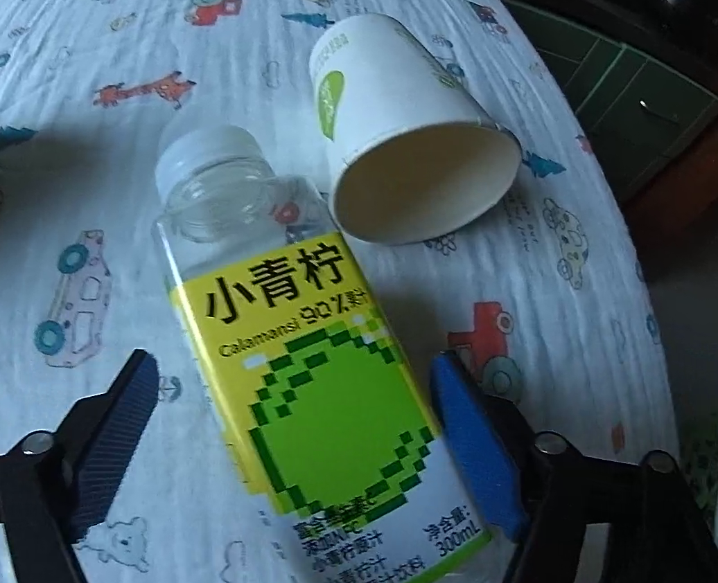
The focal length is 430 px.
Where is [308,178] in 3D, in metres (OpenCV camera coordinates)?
(-0.021, -0.048, 0.177)

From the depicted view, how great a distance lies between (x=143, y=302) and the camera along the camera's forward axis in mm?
139

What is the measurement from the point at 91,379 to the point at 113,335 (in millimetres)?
18

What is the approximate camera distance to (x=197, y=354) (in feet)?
0.326

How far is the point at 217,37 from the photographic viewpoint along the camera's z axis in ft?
0.655

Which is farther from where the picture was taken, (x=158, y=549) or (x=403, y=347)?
(x=403, y=347)

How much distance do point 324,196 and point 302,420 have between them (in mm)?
104

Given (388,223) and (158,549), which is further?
(388,223)

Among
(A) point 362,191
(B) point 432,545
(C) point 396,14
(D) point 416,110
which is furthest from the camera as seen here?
(C) point 396,14

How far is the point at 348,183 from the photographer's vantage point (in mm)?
135

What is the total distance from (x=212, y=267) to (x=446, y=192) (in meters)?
0.101

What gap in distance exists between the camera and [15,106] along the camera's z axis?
15.2 cm

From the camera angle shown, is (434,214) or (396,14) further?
(396,14)

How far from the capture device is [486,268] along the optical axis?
183 millimetres

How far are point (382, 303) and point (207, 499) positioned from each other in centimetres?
9.5

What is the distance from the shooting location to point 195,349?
0.327 ft

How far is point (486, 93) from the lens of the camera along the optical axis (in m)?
0.234

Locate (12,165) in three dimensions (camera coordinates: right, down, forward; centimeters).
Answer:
(-15.7, -5.5, 14.1)

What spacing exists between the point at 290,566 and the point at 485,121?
0.135m

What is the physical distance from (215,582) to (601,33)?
73.7 centimetres

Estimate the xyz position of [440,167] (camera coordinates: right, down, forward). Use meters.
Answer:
(0.031, -0.045, 0.152)

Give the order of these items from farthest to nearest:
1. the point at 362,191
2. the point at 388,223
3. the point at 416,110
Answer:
1. the point at 388,223
2. the point at 362,191
3. the point at 416,110

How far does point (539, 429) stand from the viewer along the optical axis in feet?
0.525
